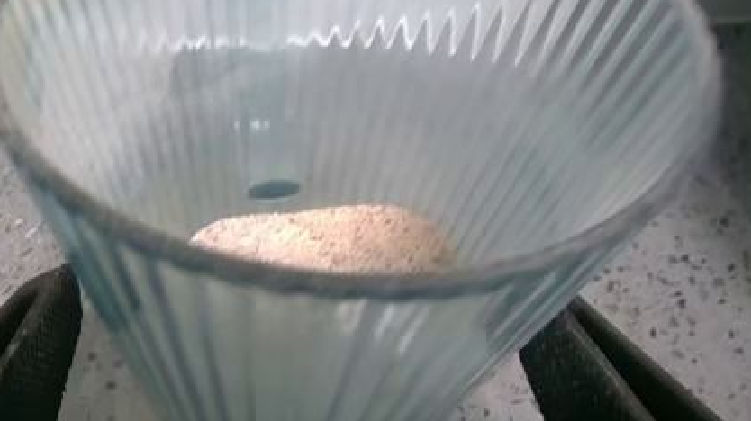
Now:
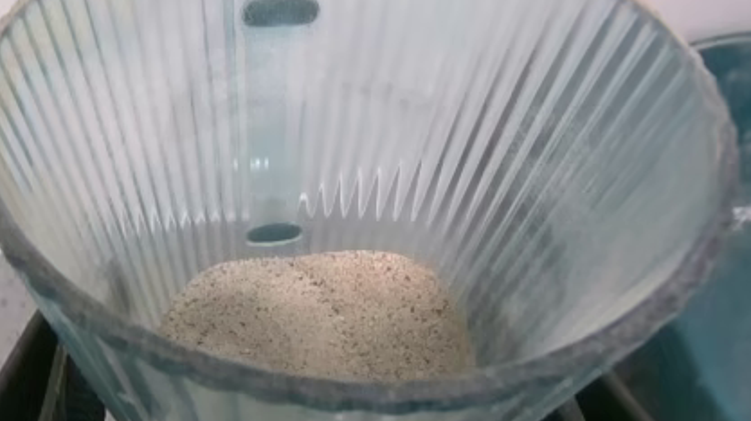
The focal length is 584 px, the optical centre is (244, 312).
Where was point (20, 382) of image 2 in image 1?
on the gripper
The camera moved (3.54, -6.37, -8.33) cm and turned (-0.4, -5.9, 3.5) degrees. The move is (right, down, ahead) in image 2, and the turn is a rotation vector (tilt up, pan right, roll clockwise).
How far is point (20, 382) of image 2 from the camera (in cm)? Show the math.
Same point in image 1: it moves with the camera, so can't triangulate
Depth ≈ 9.0 cm
